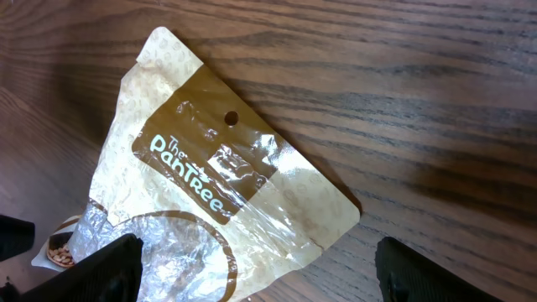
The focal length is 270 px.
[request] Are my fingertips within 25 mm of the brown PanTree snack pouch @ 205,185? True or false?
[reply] False.
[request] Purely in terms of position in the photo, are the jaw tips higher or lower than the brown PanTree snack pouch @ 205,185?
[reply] Lower.
